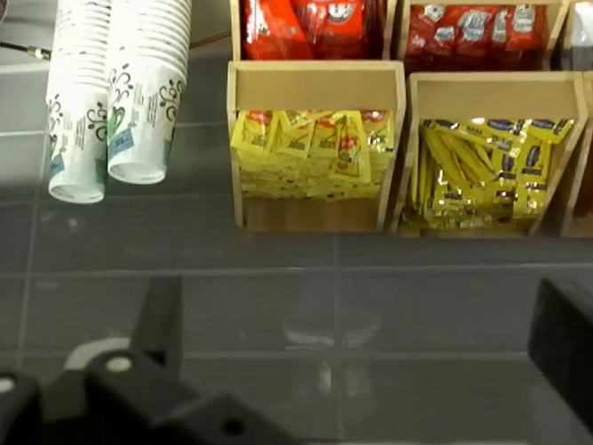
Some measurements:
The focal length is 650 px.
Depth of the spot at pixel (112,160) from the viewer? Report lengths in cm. Maybe 66.4 centimeters.
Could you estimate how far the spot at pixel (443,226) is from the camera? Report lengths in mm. 771 millimeters, roughly.
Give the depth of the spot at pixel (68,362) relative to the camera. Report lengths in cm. Its depth is about 78.6 centimeters.
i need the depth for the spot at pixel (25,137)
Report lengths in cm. 88.7 centimeters, roughly.
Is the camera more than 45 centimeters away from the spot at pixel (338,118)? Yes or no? Yes
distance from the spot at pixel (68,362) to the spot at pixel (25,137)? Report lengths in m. Best guess: 0.325 meters.
